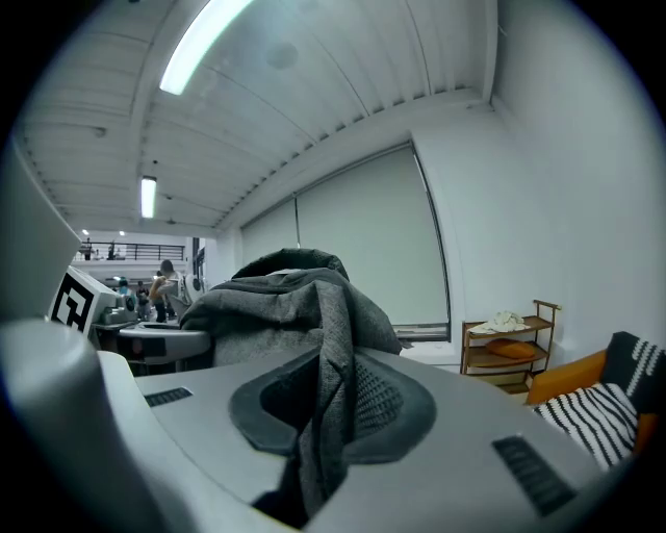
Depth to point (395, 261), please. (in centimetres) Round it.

209 cm.

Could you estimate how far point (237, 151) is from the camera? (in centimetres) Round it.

206 cm.

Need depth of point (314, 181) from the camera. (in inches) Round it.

107 in.

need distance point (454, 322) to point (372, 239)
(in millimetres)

1526 mm.

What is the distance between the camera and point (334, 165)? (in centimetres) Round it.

238 cm.

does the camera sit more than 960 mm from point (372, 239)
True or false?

True.

